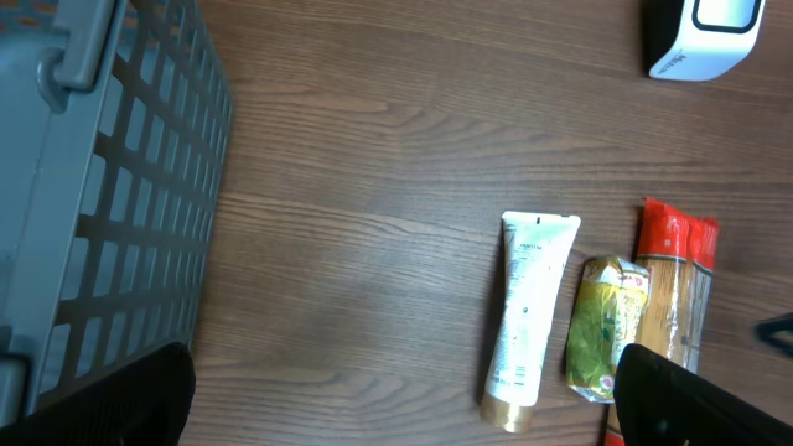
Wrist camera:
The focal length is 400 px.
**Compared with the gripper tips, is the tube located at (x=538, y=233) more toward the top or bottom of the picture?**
top

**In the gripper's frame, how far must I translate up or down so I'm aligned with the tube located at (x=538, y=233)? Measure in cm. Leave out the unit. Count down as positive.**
11.1

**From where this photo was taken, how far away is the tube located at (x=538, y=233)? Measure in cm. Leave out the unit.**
39.7

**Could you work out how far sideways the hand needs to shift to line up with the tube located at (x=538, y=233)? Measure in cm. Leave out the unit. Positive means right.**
13.8

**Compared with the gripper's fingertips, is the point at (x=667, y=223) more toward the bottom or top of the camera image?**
top

